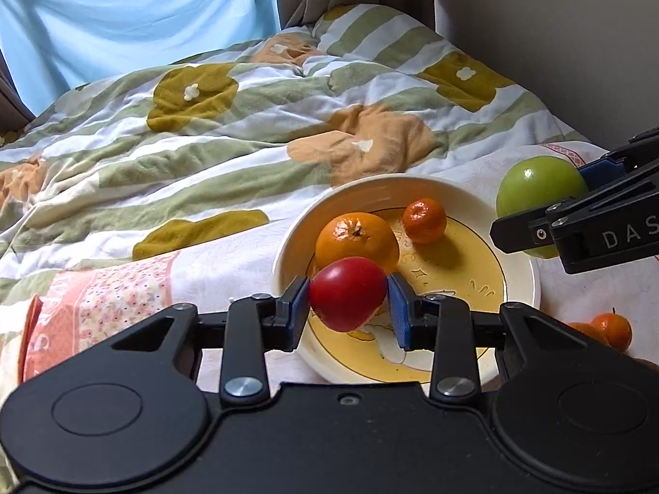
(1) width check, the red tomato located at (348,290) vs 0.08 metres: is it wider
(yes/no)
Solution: no
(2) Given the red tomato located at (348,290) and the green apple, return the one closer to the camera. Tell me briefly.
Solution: Pretty sure it's the red tomato.
